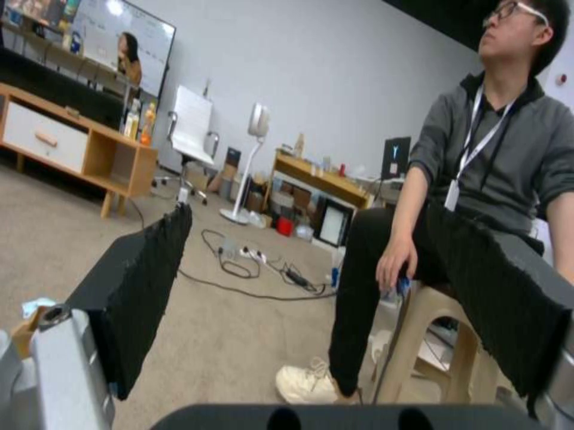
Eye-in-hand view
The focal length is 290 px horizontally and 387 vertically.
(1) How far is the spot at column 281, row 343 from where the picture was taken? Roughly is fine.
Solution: Depth: 131 centimetres.
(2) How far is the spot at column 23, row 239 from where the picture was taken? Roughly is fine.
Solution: Depth: 123 centimetres.
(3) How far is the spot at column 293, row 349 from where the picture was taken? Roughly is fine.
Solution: Depth: 131 centimetres.
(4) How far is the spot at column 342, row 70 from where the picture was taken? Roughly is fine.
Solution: Depth: 483 centimetres.
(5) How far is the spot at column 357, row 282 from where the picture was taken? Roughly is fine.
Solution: Depth: 89 centimetres.
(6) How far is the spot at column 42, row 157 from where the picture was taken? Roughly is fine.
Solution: Depth: 172 centimetres.
